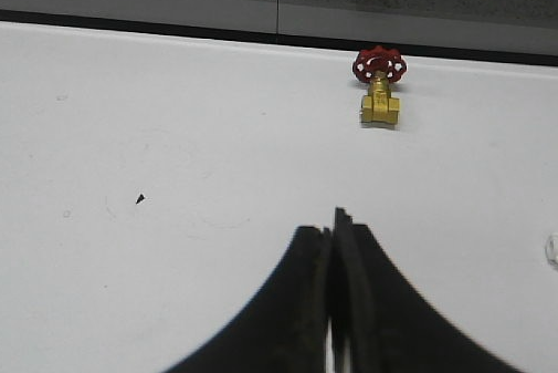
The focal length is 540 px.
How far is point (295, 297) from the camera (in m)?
0.09
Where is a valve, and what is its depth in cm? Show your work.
Location: (379, 66)
Opposite edges: (375, 121), (381, 47)
Apparent size = sqrt((381 - 375)**2 + (121 - 47)**2) = 74 px
True size ~ 7.3 cm
Depth = focal length * true size / apparent size = 540 * 7.3 / 74 = 53.3 cm
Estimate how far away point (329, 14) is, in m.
0.57
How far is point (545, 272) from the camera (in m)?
0.40
